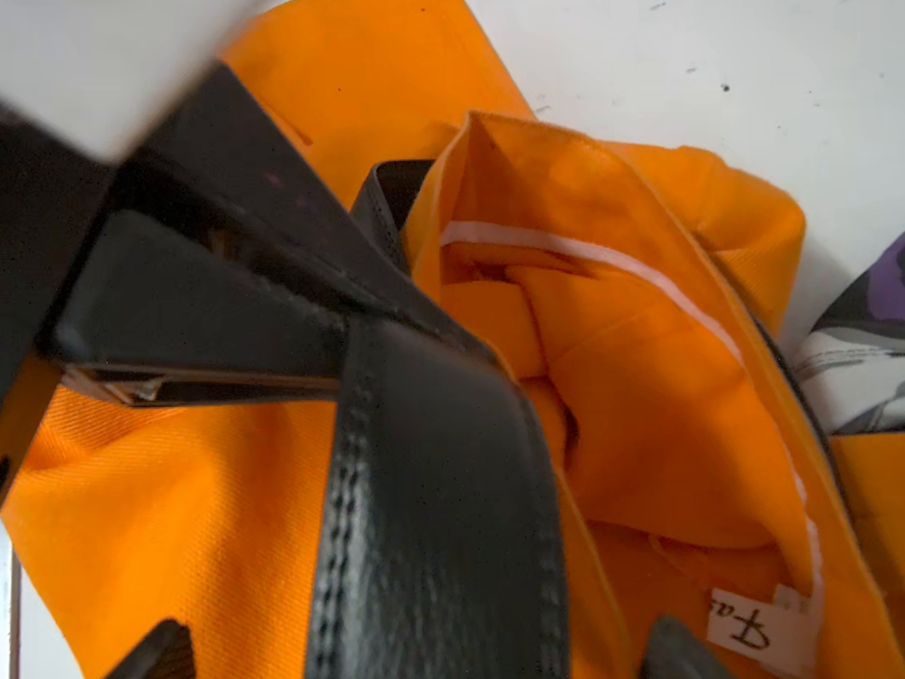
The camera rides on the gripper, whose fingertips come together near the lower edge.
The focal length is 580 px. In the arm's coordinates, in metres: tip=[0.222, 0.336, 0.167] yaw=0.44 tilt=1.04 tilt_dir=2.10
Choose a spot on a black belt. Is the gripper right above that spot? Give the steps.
Black belt: at (434, 521)
Spot straight below the gripper: (419, 646)
Offset right in the picture: about 0.006 m
Offset up in the picture: about 0.013 m
Picture right, in the arm's axes = (cos(yaw), sin(yaw)) = (cos(0.44), sin(0.44)) = (0.905, 0.426)
Picture up, in the arm's axes = (-sin(yaw), cos(yaw)) = (-0.426, 0.905)
Move = offset right * picture right + offset up * picture up = 0.006 * (0.905, 0.426) + 0.013 * (-0.426, 0.905) = (0.000, 0.014) m
New position = tip + move = (0.222, 0.336) + (0.000, 0.014) = (0.222, 0.350) m
Distance to move = sqrt(0.000^2 + 0.014^2) = 0.014 m
Lined up (within 0.02 m)? 0.014 < 0.02, so yes
